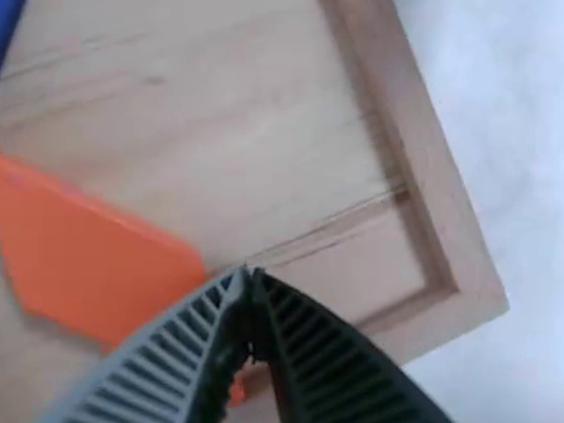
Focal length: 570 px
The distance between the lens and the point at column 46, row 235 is 0.116m.
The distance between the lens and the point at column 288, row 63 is 0.121m.
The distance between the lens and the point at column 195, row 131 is 0.120m.
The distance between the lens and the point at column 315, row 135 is 0.123m.
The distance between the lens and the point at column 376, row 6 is 0.119m.
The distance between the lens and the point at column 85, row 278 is 0.118m.
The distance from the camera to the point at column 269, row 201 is 0.124m.
